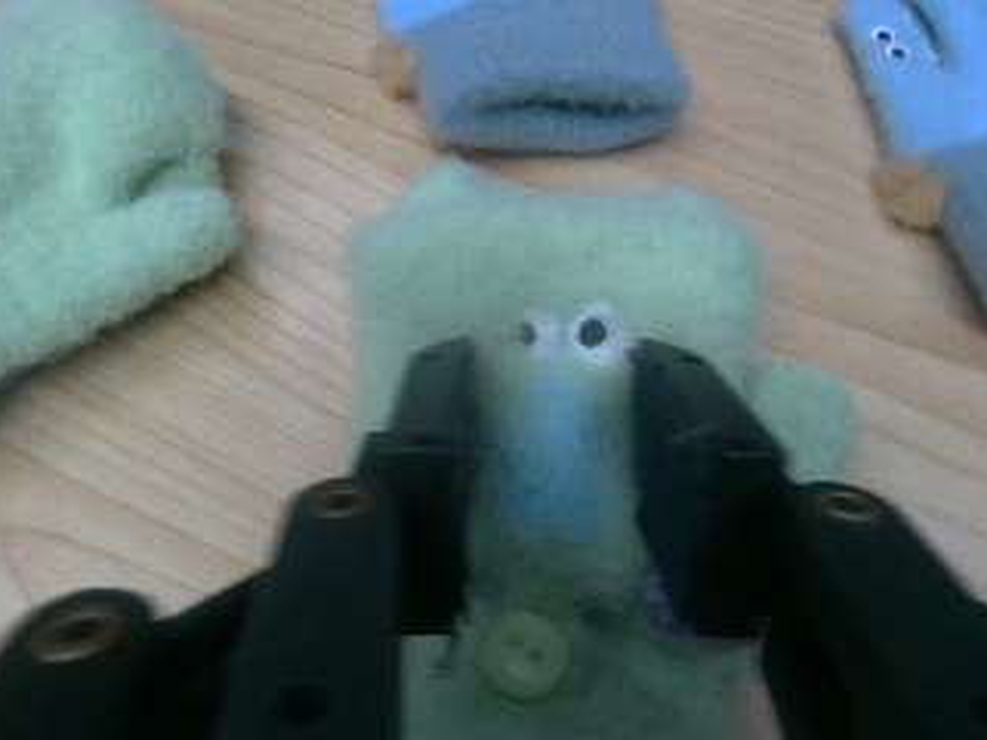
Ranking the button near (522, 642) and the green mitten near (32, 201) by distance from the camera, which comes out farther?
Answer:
The green mitten
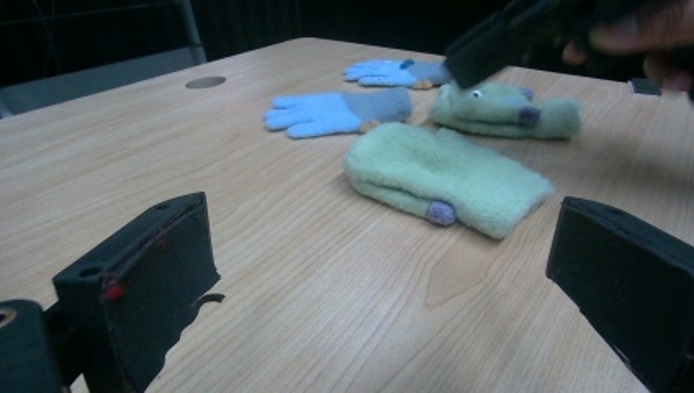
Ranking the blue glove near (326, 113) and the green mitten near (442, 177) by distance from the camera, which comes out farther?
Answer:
The blue glove
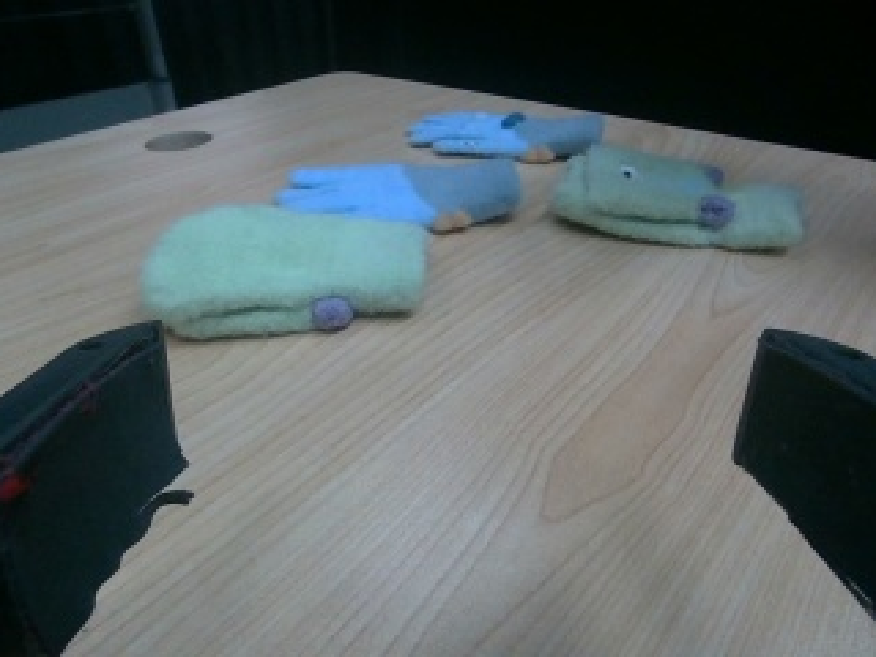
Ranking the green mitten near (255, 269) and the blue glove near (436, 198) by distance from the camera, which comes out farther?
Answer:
The blue glove
